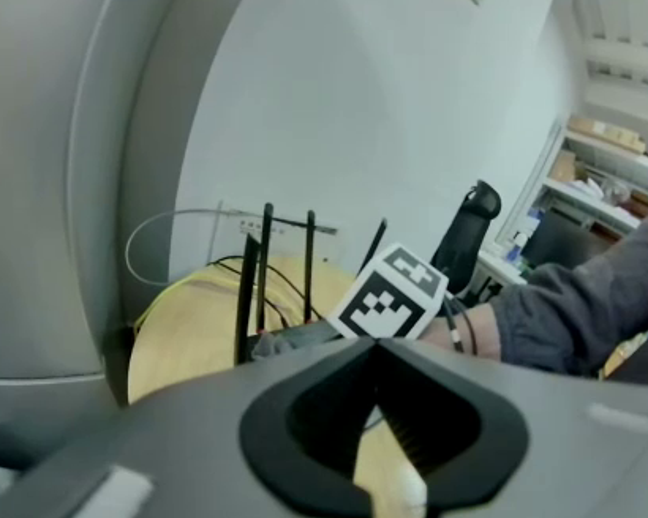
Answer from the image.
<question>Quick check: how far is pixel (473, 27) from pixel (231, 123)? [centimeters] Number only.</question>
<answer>72.7</answer>
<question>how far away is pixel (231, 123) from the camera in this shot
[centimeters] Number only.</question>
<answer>42.3</answer>
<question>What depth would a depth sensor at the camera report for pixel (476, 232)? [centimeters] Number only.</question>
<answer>108.1</answer>
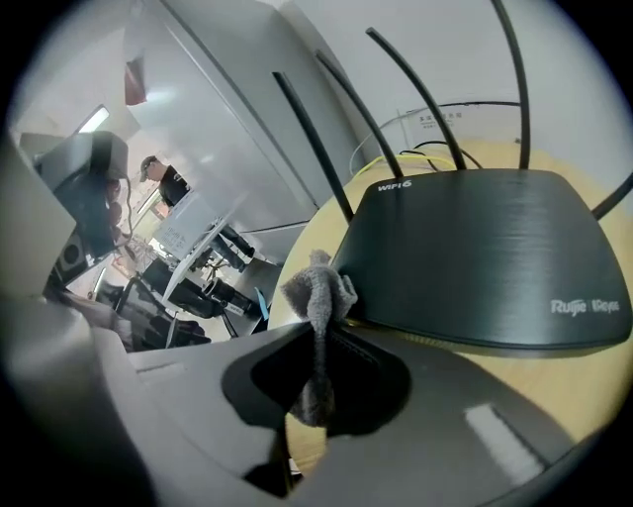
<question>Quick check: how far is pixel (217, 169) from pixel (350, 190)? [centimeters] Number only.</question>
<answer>39.3</answer>
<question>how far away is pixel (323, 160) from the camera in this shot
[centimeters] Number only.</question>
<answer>14.5</answer>
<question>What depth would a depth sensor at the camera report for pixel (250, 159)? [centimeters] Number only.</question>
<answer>28.1</answer>
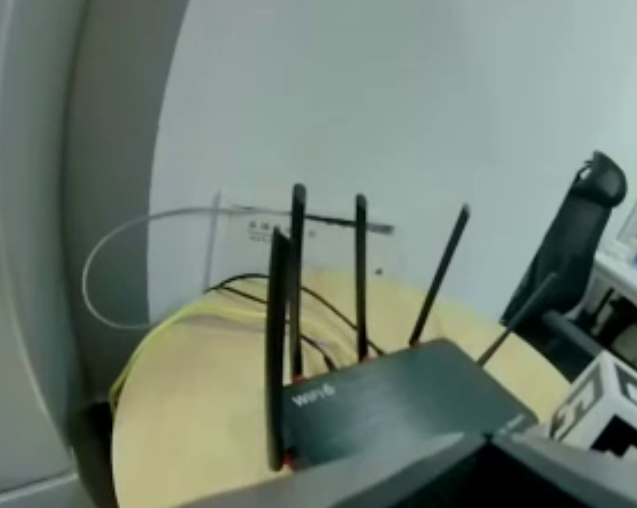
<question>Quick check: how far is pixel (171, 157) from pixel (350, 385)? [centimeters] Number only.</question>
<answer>37.8</answer>
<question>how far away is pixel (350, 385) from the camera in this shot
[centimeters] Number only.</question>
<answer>33.4</answer>
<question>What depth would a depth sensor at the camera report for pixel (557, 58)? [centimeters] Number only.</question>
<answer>54.8</answer>
